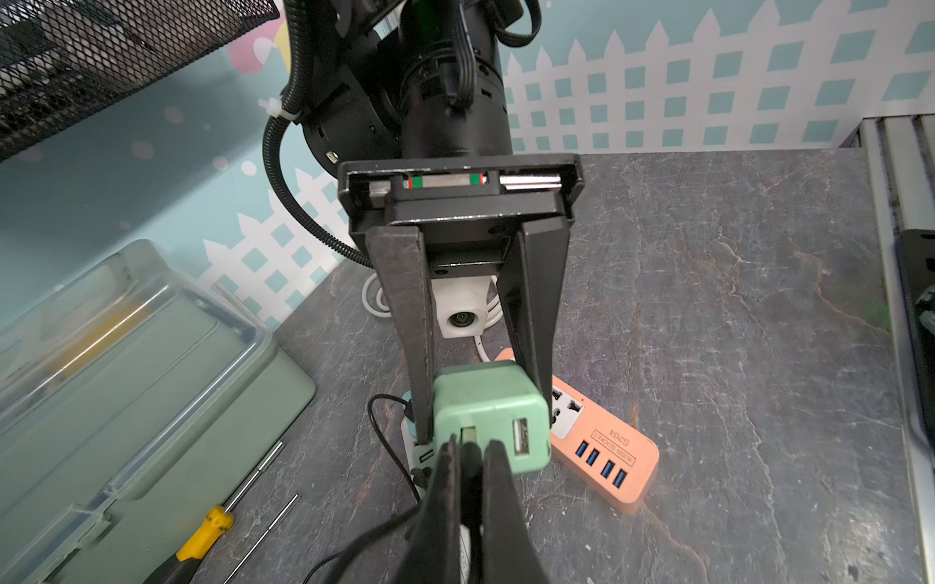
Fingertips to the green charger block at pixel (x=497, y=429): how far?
I estimate 22 millimeters.

